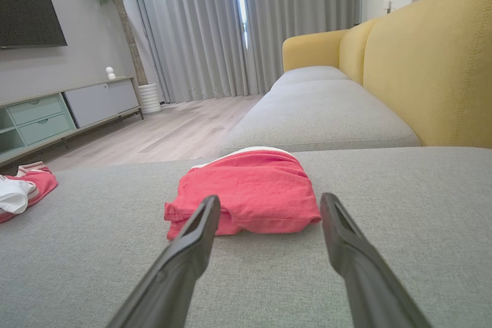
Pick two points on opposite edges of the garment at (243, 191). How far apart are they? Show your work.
Real size ≈ 16.4 cm
Endpoints: (177, 195), (312, 188)
Size in pixels = √((312 − 177)² + (195 − 188)²) = 135 px
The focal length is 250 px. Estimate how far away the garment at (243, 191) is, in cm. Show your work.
Distance from the camera = focal length × real size / size in pixels = 250 × 16.4 / 135 = 30.4 cm
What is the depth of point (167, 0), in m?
3.313
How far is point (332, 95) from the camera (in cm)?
101.4
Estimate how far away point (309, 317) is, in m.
0.193
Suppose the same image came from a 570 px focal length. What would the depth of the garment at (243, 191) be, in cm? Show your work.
Distance from the camera = focal length × real size / size in pixels = 570 × 16.4 / 135 = 69.2 cm
